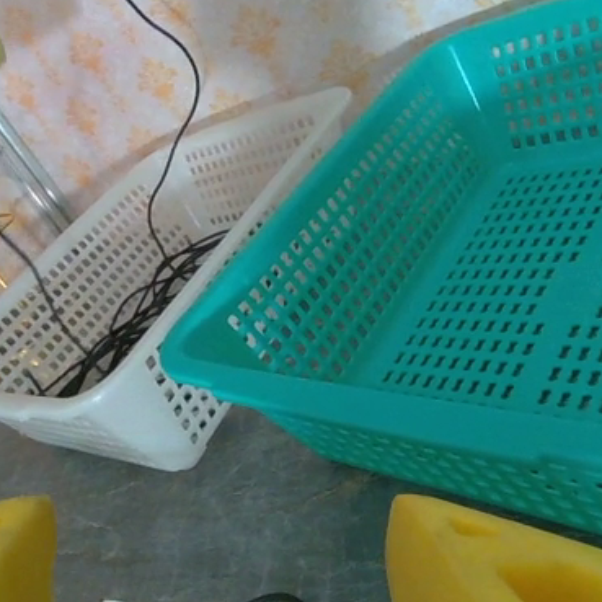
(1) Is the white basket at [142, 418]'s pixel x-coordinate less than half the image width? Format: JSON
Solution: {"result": "yes"}
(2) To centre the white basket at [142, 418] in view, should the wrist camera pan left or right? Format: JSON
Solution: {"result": "left"}
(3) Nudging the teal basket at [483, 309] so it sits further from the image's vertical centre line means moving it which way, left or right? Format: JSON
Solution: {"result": "right"}
